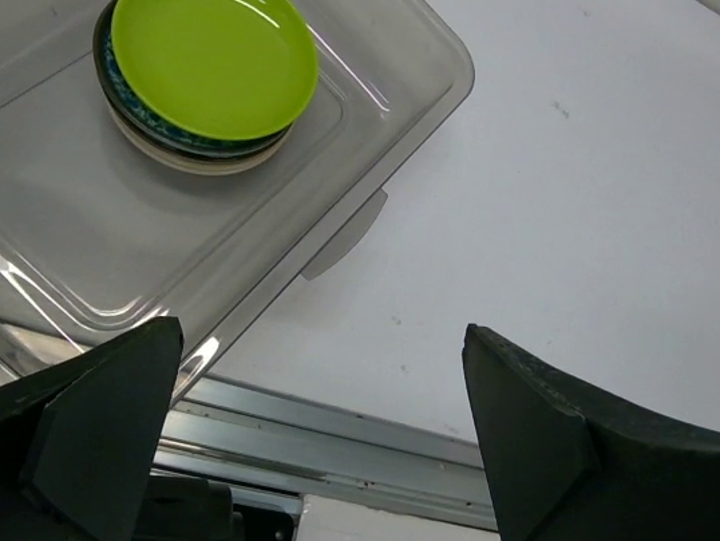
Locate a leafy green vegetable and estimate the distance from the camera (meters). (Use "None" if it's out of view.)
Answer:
None
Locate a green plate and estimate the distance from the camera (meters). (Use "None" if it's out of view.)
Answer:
[213, 47], 0.384 metres
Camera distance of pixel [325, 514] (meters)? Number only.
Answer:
0.383
